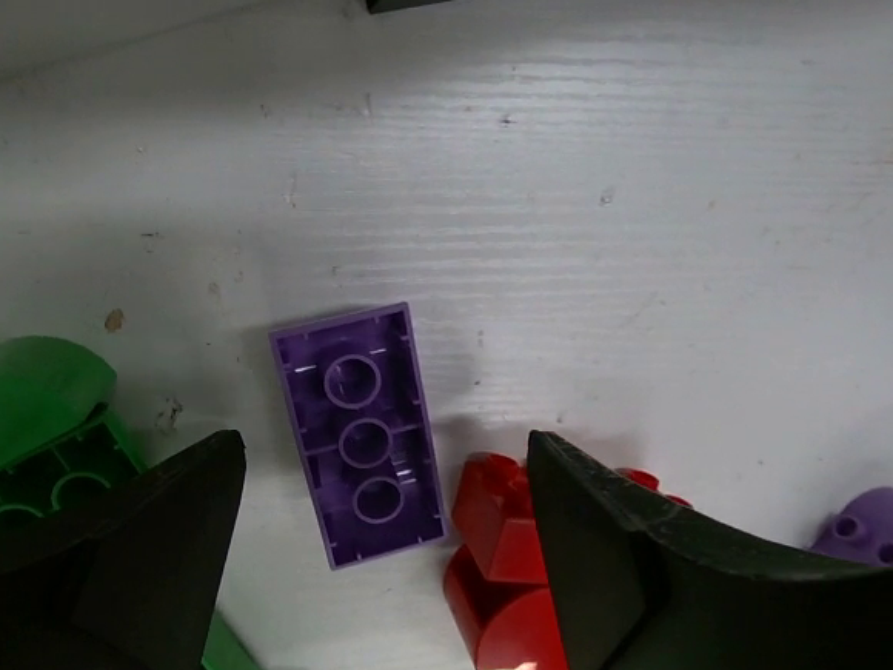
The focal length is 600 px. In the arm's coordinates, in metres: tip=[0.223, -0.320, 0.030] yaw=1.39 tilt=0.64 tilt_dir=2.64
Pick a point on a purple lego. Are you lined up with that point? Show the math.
Purple lego: pixel (350, 376)
Where the gripper would land if it went straight down: (381, 443)
Gap right in the image ≈ -0.007 m
Gap up in the image ≈ 0.018 m
Image right, in the arm's axes = (cos(yaw), sin(yaw)) = (cos(1.39), sin(1.39)) = (0.180, 0.984)
Image up, in the arm's axes = (-sin(yaw), cos(yaw)) = (-0.984, 0.180)
Move = gap right × image right + gap up × image up = -0.007 × (0.180, 0.984) + 0.018 × (-0.984, 0.180) = (-0.019, -0.004) m
New position = tip + move = (0.223, -0.320) + (-0.019, -0.004) = (0.204, -0.324) m
Distance to move = √((-0.019)² + (-0.004)²) = 0.019 m
Lined up (within 0.02 m)? 0.019 < 0.02, so yes
